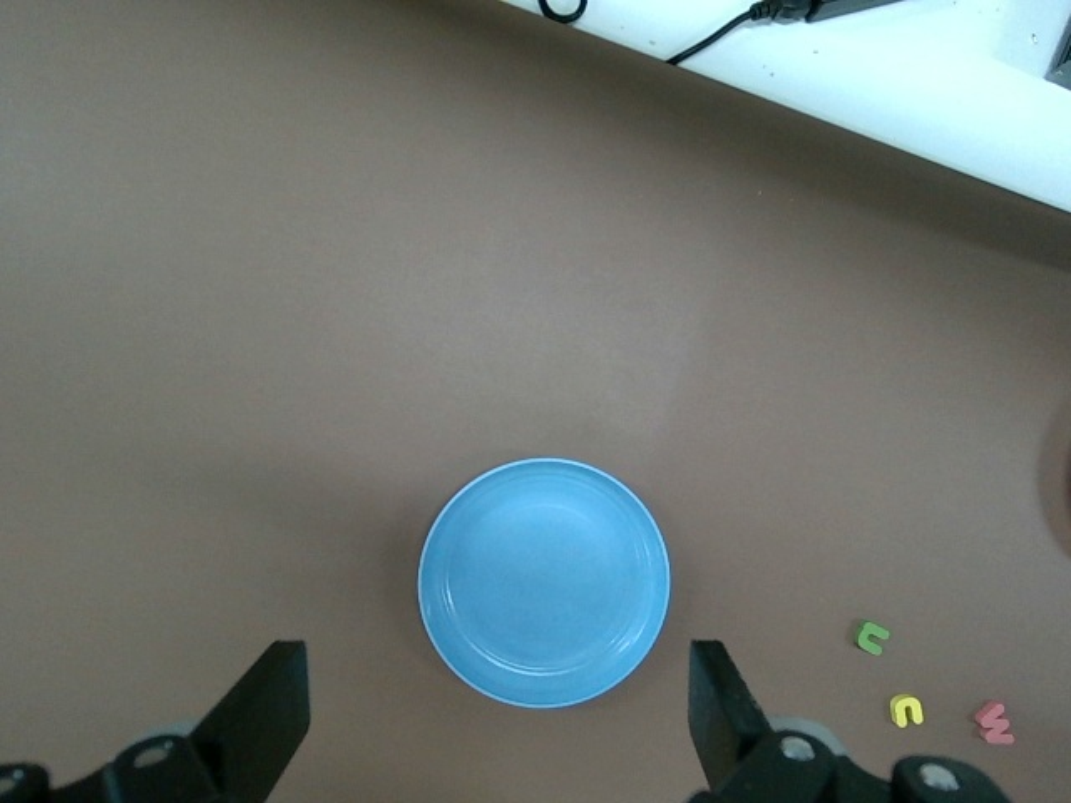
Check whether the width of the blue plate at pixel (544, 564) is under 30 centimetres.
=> Yes
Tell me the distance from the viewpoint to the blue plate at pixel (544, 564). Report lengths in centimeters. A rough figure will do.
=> About 53 centimetres
